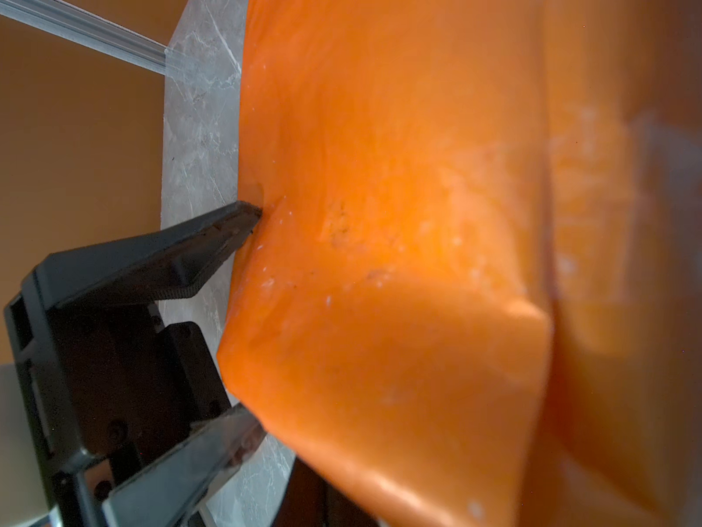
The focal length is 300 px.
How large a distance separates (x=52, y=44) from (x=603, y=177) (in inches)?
33.59

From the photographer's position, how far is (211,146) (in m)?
0.380

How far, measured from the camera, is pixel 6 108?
0.460 metres

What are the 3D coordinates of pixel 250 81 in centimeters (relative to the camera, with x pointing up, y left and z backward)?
(7.3, 4.4, -12.1)

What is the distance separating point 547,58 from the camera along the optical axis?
42mm

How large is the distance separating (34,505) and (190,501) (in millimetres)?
54

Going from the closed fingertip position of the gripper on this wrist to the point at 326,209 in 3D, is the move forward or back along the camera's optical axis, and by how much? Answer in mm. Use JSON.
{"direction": "back", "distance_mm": 21}

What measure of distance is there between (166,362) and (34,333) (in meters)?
0.051

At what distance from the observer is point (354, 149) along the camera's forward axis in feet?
0.214

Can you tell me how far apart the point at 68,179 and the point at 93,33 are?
0.286 meters

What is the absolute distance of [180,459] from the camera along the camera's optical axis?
92 mm

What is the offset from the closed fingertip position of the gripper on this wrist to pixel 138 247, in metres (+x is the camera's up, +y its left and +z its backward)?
(0.054, 0.073, -0.010)

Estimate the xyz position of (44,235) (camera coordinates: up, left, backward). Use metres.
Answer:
(0.048, 0.569, -0.493)

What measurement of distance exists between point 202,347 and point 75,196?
611 mm

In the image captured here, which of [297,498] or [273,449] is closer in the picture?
[297,498]

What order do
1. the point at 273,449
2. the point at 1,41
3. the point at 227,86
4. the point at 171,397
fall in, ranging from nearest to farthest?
the point at 171,397 < the point at 273,449 < the point at 227,86 < the point at 1,41

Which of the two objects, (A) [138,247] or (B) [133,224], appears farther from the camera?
(B) [133,224]

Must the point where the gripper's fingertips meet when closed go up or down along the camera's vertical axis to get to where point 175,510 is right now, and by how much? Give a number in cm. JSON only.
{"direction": "down", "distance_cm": 2.4}

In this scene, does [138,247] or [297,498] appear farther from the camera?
[138,247]

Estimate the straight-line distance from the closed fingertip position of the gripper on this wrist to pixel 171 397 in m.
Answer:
0.083

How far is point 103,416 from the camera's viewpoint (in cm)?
9.8

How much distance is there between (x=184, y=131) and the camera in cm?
47.4

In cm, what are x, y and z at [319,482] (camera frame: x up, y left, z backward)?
(-4.5, 0.7, -6.6)

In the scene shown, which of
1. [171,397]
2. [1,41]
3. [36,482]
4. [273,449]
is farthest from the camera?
[1,41]

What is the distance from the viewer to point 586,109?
4.1cm

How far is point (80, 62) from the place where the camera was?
0.532 m

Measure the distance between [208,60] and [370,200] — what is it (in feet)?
1.527
